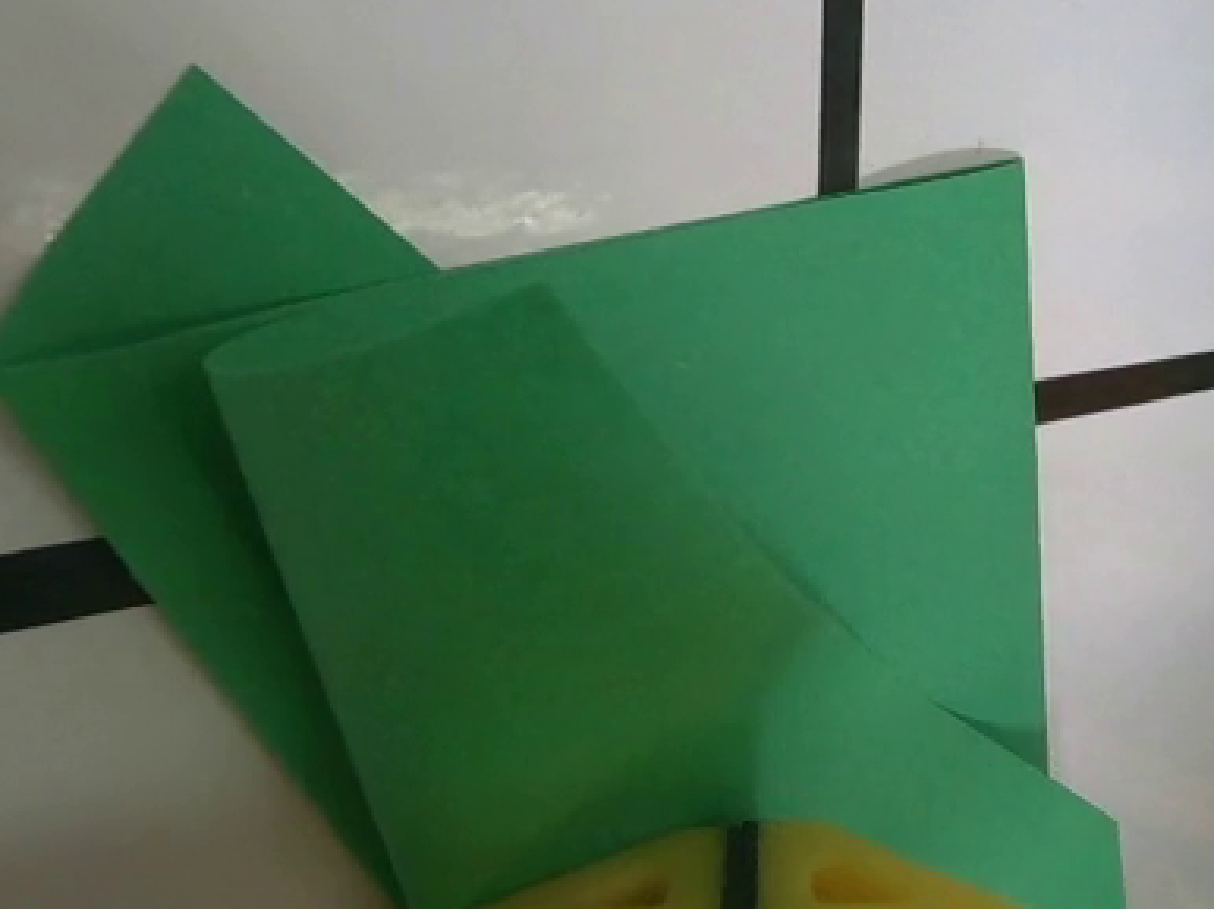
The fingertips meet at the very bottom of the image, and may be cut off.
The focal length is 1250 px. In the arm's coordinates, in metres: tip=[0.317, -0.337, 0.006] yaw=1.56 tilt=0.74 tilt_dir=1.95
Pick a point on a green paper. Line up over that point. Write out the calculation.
Green paper: at (573, 671)
Going straight down, the gripper lands at: (724, 870)
Gap right in the picture ~ -0.013 m
Gap up in the picture ~ 0.020 m
Picture right, in the arm's axes = (cos(yaw), sin(yaw)) = (cos(1.56), sin(1.56)) = (0.011, 1.000)
Picture up, in the arm's axes = (-sin(yaw), cos(yaw)) = (-1.000, 0.011)
Move = gap right * picture right + gap up * picture up = -0.013 * (0.011, 1.000) + 0.020 * (-1.000, 0.011) = (-0.020, -0.013) m
Goal = tip + move = (0.317, -0.337) + (-0.020, -0.013) = (0.297, -0.350) m
Length of the move = sqrt((-0.020)**2 + (-0.013)**2) = 0.024 m
Already lined up (within 0.02 m)? 0.024 >= 0.02, so no
